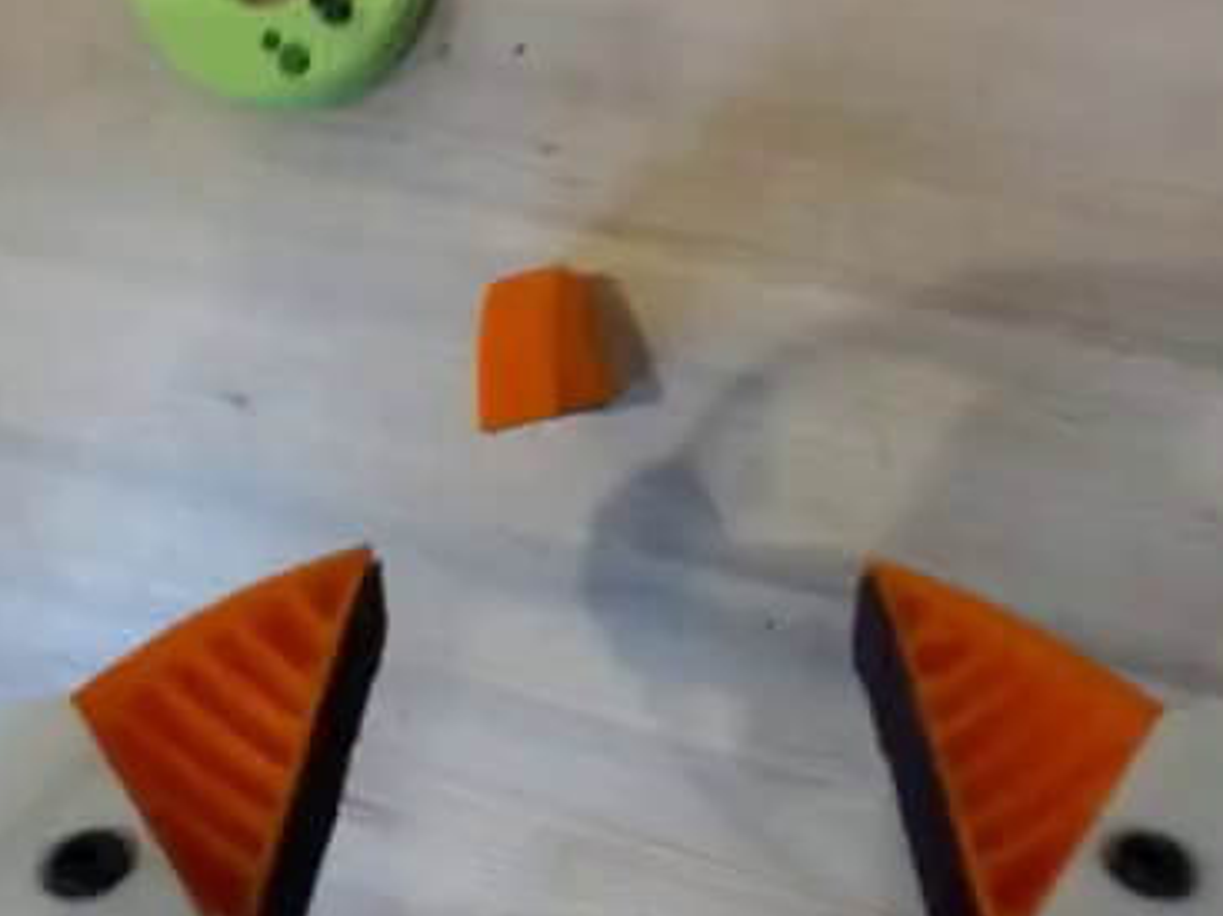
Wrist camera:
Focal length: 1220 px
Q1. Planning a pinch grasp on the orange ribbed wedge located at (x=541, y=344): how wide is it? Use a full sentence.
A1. Width-wise, the orange ribbed wedge located at (x=541, y=344) comes in at 3.5 cm.

